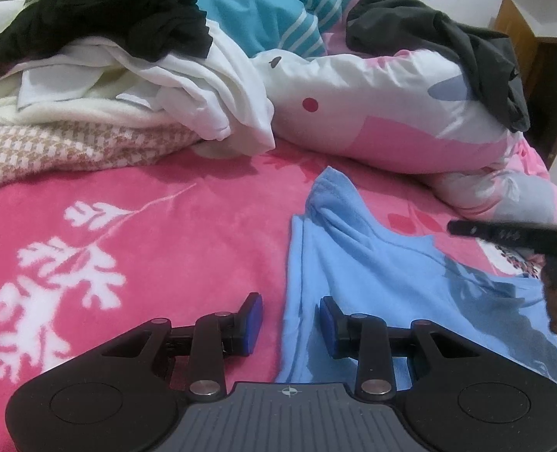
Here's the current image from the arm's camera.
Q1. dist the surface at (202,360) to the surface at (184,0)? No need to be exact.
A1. Straight line: 31cm.

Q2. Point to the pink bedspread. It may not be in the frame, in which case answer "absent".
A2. (166,229)

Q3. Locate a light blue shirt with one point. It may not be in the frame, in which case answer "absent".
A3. (367,275)

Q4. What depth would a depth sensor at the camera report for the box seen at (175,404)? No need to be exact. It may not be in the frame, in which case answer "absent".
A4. absent

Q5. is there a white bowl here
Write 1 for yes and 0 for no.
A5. 0

